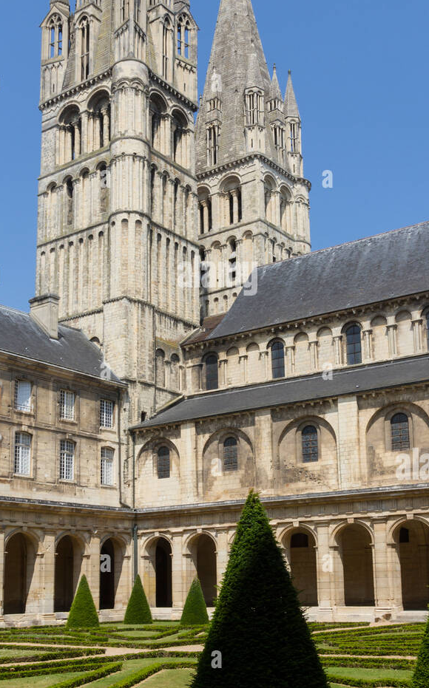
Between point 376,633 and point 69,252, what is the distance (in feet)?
114

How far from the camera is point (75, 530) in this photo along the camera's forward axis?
4441 centimetres

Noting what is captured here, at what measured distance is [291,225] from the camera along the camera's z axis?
7729 cm

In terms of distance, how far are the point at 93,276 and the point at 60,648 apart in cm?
3154

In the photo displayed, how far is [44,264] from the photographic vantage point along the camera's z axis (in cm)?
5914

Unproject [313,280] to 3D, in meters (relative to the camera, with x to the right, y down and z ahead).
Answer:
(5.75, -3.68, 53.38)

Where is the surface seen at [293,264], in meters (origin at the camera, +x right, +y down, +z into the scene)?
(4.83, -4.85, 56.53)

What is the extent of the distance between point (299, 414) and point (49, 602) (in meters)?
14.1

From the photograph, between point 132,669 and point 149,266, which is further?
point 149,266

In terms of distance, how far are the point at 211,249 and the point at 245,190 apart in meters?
5.41

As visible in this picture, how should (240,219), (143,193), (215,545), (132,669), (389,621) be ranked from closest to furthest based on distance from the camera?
(132,669)
(389,621)
(215,545)
(143,193)
(240,219)

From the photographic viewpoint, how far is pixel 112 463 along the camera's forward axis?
49344 millimetres

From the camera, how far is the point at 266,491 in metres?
43.8

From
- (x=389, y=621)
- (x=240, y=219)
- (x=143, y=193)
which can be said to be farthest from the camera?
(x=240, y=219)

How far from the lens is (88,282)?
2203 inches

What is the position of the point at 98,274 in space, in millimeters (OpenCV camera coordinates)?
(-6993, -4178, 55438)

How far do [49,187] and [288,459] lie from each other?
27.2 metres

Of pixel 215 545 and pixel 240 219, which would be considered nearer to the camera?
pixel 215 545

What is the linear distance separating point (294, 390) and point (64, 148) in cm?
2549

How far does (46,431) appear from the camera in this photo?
44928mm

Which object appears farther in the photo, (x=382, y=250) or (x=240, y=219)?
(x=240, y=219)

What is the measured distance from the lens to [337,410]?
4215 centimetres

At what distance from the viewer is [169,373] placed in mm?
54765
